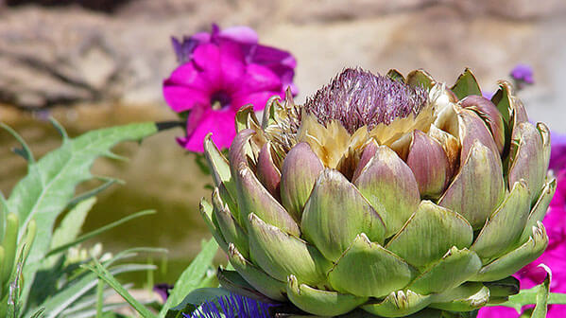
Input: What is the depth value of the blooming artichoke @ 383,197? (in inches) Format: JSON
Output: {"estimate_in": 14.3}
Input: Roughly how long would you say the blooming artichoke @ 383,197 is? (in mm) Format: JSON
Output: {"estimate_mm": 117}
